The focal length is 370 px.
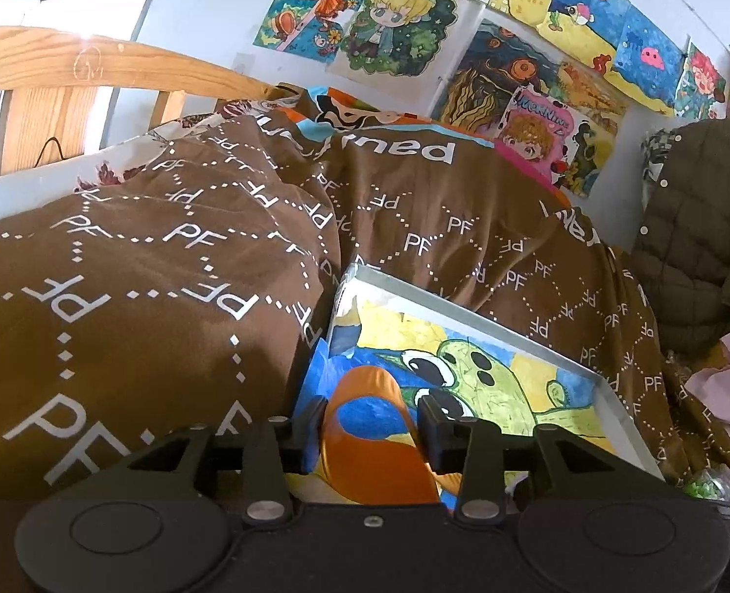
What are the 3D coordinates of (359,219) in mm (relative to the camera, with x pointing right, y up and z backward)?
(-6, 87, -408)

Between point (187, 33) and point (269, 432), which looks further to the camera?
point (187, 33)

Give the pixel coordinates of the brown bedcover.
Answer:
[139,293]

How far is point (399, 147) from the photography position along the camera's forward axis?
0.547 metres

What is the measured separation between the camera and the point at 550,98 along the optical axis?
83.5cm

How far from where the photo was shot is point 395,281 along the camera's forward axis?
347mm

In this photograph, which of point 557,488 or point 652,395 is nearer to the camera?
point 557,488

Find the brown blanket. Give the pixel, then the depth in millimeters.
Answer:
[182,293], 156 millimeters

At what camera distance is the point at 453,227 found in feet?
1.474

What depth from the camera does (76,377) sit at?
0.086m

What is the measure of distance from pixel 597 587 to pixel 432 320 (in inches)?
13.11

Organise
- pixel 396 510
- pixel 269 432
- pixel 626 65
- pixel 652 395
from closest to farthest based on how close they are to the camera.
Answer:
pixel 396 510, pixel 269 432, pixel 652 395, pixel 626 65

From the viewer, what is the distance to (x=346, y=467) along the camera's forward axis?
0.388ft

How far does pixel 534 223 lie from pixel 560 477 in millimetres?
526

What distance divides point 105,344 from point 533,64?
112.5cm

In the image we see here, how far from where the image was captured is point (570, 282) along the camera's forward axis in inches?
19.77

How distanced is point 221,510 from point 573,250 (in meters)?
0.623

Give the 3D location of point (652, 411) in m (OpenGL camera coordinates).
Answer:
(0.416, -0.159, -0.390)

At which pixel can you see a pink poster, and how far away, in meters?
[541,126], 0.870 meters

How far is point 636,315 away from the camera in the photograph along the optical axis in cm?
50.3
